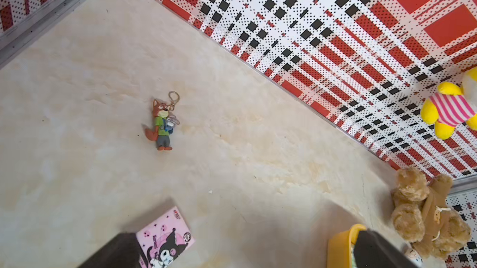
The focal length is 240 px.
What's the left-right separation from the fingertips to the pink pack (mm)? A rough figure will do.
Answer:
104 to the left
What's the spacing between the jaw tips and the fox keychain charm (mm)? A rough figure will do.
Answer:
317
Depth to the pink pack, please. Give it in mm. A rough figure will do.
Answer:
300
